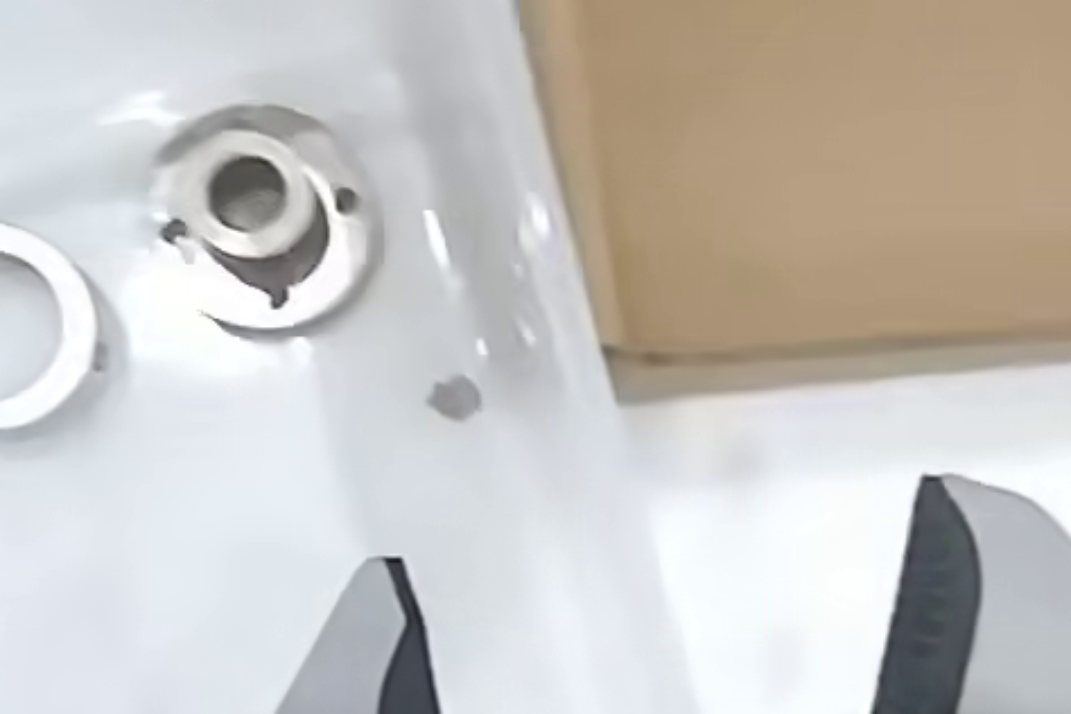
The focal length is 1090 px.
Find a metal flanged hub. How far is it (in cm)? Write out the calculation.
Pixel: (260, 197)
Edges: (206, 115), (325, 318)
Apparent size = sqrt((325 - 206)^2 + (318 - 115)^2) = 235 px
True size: about 6.1 cm
Distance = focal length * true size / apparent size = 1090 * 6.1 / 235 = 28.3 cm
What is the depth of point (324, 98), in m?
0.281
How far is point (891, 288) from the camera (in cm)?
30.7
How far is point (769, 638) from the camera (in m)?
0.300
